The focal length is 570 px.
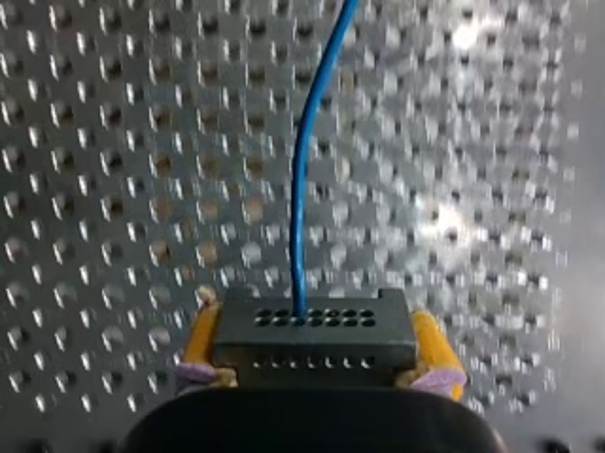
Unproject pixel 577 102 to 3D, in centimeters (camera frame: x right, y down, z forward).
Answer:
(12.4, -5.6, 25.7)

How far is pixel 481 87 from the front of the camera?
25.4 centimetres

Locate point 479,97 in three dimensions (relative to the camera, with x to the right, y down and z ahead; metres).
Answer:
(0.078, -0.057, 0.254)

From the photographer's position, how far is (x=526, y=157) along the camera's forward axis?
0.258 meters

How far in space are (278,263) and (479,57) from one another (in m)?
0.127

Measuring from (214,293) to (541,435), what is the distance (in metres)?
0.170

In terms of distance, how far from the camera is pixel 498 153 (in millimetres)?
257

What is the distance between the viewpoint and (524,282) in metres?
0.263

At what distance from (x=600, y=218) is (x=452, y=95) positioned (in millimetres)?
90

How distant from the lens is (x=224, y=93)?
0.810 feet

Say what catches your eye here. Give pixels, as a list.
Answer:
- cable (301,161)
- connector (312,333)

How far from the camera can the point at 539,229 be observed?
0.261 metres

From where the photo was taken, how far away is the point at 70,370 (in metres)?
0.253

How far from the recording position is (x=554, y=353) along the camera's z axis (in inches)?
10.51

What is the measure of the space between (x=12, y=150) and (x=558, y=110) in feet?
0.782
